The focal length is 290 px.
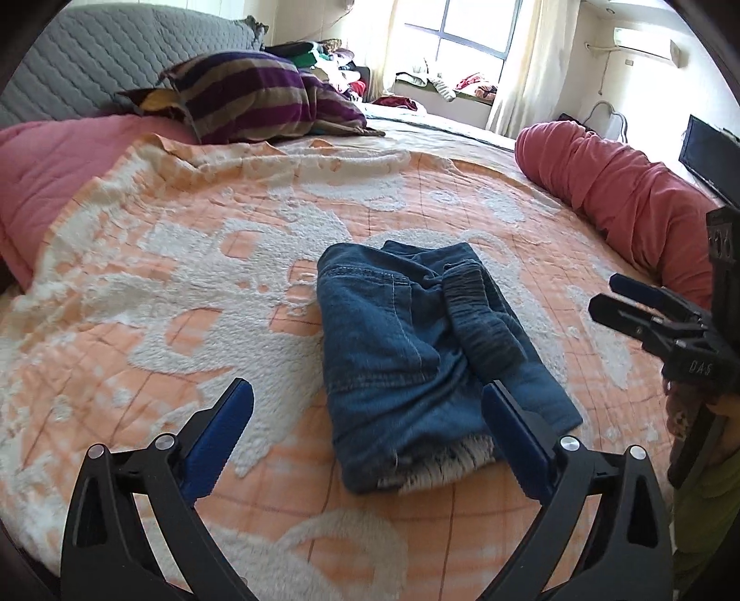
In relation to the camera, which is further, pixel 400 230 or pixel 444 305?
pixel 400 230

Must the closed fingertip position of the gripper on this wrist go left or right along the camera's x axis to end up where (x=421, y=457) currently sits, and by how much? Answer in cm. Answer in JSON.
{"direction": "right", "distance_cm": 3.0}

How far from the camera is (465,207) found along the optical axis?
1.528 feet

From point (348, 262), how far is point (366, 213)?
189mm

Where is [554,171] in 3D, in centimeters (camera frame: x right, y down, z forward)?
(53.9, -38.4, 62.0)

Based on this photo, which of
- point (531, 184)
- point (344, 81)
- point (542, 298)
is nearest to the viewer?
point (542, 298)

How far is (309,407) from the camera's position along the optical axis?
0.185 m

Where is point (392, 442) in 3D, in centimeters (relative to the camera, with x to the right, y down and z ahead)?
(1.2, 6.7, 12.6)

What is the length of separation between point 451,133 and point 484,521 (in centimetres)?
130.1

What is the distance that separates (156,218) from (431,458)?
1.462ft

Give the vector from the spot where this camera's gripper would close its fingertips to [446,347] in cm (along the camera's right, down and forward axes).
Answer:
(5.2, -0.7, 4.8)

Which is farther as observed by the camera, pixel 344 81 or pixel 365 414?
pixel 344 81

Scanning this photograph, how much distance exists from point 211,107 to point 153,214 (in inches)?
11.11

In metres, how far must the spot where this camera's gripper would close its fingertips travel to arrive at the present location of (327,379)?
0.044

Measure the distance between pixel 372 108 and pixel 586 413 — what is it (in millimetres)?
1491

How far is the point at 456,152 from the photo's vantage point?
0.780 m

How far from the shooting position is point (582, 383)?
0.737ft

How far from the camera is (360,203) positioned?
16.12 inches

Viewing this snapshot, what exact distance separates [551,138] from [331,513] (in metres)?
0.934

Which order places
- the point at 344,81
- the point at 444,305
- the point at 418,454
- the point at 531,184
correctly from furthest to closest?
the point at 344,81
the point at 531,184
the point at 444,305
the point at 418,454

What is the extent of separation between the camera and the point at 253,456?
0.150m

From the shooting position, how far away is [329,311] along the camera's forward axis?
0.191 meters

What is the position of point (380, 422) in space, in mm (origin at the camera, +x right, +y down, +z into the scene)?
(7, 60, 137)

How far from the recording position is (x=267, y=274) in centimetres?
27.7

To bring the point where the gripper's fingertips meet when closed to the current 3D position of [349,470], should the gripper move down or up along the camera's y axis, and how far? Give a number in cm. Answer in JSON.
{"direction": "down", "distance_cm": 5.1}

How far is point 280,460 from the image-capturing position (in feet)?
0.501

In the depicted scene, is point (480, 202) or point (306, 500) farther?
point (480, 202)
